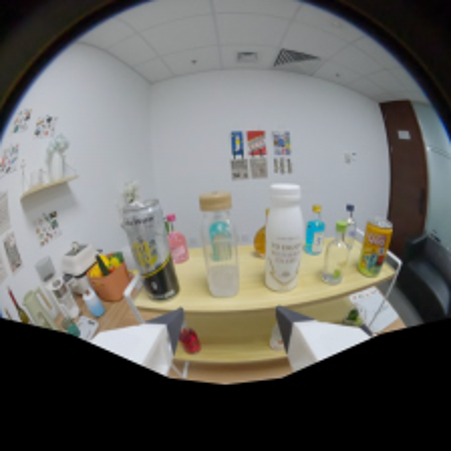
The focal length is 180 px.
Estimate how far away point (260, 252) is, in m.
0.334
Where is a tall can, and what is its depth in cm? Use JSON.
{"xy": [149, 252], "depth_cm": 20.7}
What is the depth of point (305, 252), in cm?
33.8
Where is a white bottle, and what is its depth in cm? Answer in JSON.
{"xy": [282, 238], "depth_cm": 21.0}
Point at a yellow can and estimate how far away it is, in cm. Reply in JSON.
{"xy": [373, 248], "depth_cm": 20.4}
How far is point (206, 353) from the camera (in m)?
0.299
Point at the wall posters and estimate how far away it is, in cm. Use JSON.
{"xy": [260, 154], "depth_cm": 185.0}
